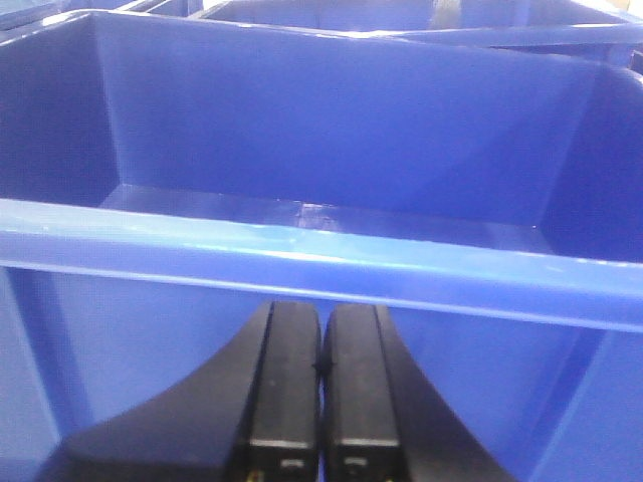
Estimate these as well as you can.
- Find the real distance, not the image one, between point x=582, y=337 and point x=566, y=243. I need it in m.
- about 0.298 m
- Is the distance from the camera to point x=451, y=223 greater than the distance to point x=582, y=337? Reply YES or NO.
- YES
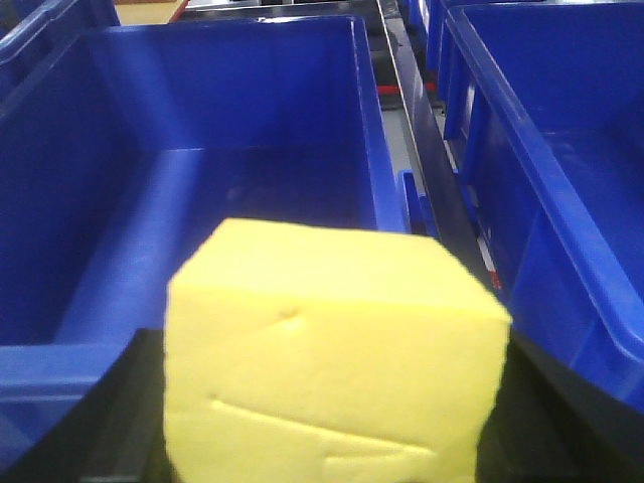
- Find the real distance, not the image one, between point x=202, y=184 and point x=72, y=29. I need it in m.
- about 0.281 m
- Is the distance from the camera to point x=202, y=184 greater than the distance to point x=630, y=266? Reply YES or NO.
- YES
